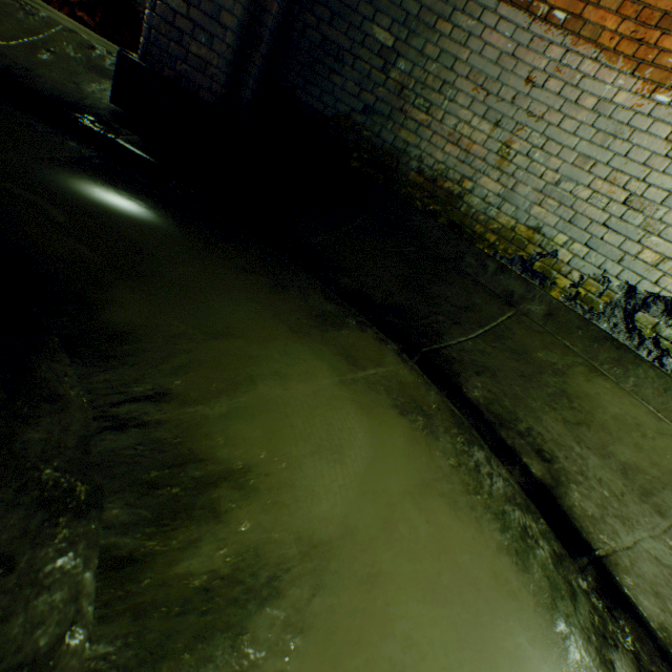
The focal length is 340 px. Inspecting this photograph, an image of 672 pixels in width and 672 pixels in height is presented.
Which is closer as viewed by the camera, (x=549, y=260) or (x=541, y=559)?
(x=541, y=559)

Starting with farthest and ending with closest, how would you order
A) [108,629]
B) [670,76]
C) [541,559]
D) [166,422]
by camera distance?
1. [670,76]
2. [541,559]
3. [166,422]
4. [108,629]

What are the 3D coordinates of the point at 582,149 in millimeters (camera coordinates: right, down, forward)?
(2022, -1531, 2760)

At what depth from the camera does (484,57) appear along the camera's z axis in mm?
2908

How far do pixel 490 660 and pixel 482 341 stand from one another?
80.2 inches

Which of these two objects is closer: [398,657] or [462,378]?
[398,657]

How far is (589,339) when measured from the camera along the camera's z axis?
269cm

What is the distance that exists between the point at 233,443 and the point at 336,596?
505mm

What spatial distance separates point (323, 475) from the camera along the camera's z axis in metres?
1.14

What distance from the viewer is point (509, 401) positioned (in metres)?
2.10

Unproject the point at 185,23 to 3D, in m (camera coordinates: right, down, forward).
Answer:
(-1.19, -2.46, 2.64)

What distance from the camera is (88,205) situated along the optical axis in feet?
5.79

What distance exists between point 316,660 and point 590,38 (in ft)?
13.4

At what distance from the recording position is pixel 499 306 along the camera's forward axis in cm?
298

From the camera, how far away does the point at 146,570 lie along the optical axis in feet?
2.35

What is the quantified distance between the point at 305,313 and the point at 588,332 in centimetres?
232

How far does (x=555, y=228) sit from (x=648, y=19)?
4.86 feet

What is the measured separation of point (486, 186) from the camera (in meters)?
3.16

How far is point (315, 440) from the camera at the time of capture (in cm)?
125

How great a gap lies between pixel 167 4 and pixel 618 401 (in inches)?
175

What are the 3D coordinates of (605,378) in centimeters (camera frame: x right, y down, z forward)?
(200, 32, 249)

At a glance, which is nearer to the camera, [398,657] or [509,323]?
[398,657]

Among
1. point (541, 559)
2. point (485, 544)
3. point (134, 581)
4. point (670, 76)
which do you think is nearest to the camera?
point (134, 581)
